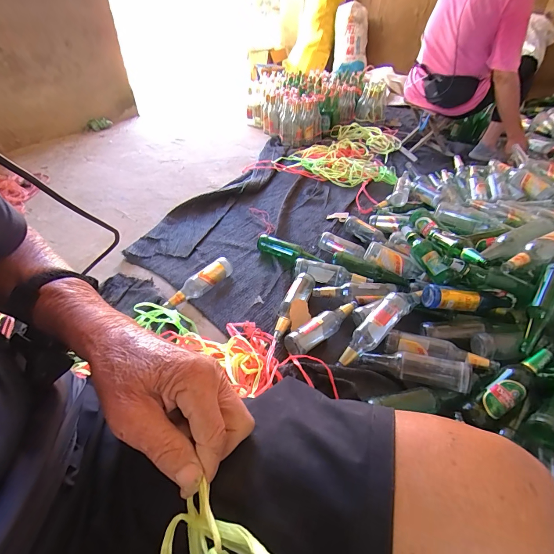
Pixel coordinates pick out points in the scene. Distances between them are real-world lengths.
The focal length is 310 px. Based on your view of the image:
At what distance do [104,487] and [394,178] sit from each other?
169.0 cm

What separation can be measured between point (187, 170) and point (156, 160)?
25.3 cm

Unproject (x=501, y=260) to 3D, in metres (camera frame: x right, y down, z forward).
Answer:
(0.655, -0.047, 0.901)

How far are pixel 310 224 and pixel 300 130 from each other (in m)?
0.851

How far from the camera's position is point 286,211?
4.642ft

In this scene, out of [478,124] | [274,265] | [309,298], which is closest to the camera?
[309,298]

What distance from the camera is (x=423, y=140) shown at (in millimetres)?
1926

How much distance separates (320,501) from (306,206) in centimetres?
135.9

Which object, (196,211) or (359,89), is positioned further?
(359,89)

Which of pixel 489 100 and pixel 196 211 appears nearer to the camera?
pixel 196 211

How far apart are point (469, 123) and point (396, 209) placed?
1.179 m

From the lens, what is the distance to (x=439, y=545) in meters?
0.179

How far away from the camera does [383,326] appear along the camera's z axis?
847 millimetres

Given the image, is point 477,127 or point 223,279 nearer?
point 223,279

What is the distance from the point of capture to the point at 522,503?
0.183 metres

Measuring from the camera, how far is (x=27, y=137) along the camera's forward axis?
1.927 meters

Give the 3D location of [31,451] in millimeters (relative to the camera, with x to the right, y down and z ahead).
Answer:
(-191, 136, 240)

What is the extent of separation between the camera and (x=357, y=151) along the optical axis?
72.81 inches

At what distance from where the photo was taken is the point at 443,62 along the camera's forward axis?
4.604 feet

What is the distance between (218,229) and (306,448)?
3.840 feet

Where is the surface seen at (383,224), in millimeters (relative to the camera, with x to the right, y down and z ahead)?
(427, -213, 1243)

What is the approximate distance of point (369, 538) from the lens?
7.55 inches

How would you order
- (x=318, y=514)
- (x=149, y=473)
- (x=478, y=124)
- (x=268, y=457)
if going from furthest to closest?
(x=478, y=124) > (x=149, y=473) > (x=268, y=457) > (x=318, y=514)
